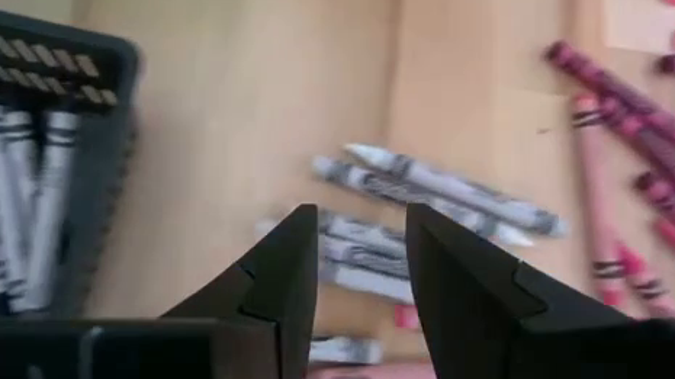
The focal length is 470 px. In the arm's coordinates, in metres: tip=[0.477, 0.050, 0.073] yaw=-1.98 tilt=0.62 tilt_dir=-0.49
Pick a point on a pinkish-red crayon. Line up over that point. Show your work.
Pinkish-red crayon: at (568, 61)
Spot straight below the gripper: (342, 235)
Offset right in the image ≈ 0.098 m
Offset up in the image ≈ 0.073 m
Image right, in the arm's axes = (cos(yaw), sin(yaw)) = (cos(-1.98), sin(-1.98)) = (-0.398, -0.917)
Image up, in the arm's axes = (-sin(yaw), cos(yaw)) = (0.917, -0.398)
Move = offset right × image right + offset up × image up = 0.098 × (-0.398, -0.917) + 0.073 × (0.917, -0.398) = (0.028, -0.119) m
New position = tip + move = (0.477, 0.050) + (0.028, -0.119) = (0.505, -0.069) m
Length of the move = √(0.028² + (-0.119)²) = 0.122 m
Lined up to begin with (within 0.02 m)? 0.122 ≥ 0.02, so no
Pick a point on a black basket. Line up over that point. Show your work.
Black basket: at (45, 64)
Spot straight below the gripper: (342, 235)
Offset right in the image ≈ -0.100 m
Offset up in the image ≈ 0.052 m
Image right, in the arm's axes = (cos(yaw), sin(yaw)) = (cos(-1.98), sin(-1.98)) = (-0.398, -0.917)
Image up, in the arm's axes = (-sin(yaw), cos(yaw)) = (0.917, -0.398)
Move = offset right × image right + offset up × image up = -0.100 × (-0.398, -0.917) + 0.052 × (0.917, -0.398) = (0.087, 0.071) m
New position = tip + move = (0.477, 0.050) + (0.087, 0.071) = (0.564, 0.121) m
Length of the move = √(0.087² + 0.071²) = 0.112 m
Lined up to begin with (within 0.02 m)? 0.112 ≥ 0.02, so no
